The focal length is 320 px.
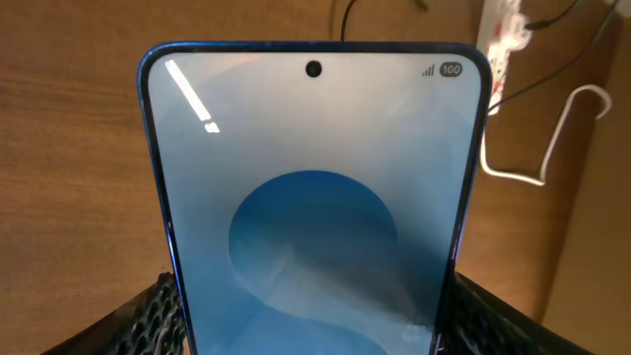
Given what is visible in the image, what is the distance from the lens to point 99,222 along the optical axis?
0.312 metres

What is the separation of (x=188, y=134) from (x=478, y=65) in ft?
0.209

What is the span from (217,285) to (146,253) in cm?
30.1

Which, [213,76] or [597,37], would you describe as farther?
[597,37]

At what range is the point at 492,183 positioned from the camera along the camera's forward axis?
0.606 meters

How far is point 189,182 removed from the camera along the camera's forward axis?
7.5 centimetres

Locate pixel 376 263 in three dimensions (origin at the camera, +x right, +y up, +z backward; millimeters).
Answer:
(15, -22, -83)

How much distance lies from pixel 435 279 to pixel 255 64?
2.71 inches

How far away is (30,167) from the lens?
28.0 centimetres

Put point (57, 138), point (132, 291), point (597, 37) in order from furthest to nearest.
point (597, 37) → point (132, 291) → point (57, 138)

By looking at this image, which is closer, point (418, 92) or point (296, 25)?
point (418, 92)

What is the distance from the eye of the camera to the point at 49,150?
11.20 inches

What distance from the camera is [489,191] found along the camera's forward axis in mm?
606

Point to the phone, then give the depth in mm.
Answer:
[315,197], 77 mm

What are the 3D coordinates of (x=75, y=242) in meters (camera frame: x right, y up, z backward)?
(-0.232, -0.062, -0.306)

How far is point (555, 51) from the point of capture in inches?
24.76

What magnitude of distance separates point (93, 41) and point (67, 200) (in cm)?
14.8

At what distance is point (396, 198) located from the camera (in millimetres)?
77
